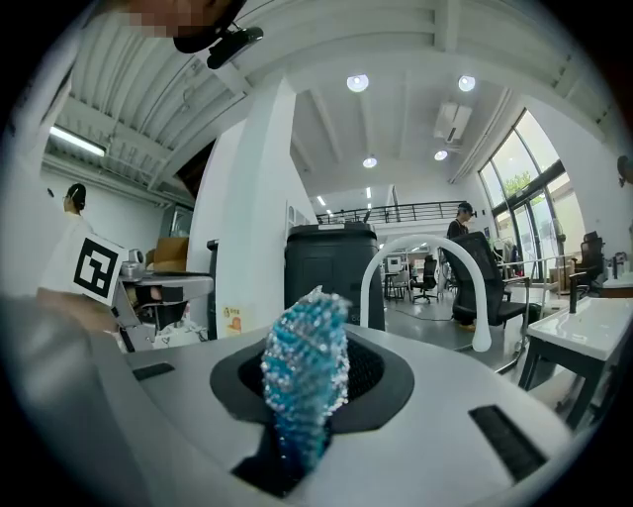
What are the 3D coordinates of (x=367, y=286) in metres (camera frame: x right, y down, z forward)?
(0.098, 0.067, 0.273)

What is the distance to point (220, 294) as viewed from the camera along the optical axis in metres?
0.547

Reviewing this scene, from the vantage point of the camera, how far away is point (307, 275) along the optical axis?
761 millimetres

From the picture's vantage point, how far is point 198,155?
159.5 cm

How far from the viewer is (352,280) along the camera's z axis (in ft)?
2.388

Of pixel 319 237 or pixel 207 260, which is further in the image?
pixel 207 260

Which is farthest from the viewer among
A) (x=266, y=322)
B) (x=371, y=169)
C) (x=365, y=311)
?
(x=371, y=169)

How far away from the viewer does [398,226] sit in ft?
14.831

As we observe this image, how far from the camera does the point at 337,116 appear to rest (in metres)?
3.736

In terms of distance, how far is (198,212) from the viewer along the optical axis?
44.43 inches

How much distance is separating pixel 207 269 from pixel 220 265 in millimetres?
848

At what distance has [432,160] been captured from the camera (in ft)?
14.038

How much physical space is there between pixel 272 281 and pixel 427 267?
3.673 meters

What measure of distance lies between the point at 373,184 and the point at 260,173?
5722 millimetres

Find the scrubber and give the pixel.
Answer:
(306, 382)

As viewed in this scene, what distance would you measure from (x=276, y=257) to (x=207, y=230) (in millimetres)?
1012

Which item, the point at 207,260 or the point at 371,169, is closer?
the point at 207,260

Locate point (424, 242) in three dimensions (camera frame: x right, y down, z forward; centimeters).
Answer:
(17.2, -1.5, 20.6)
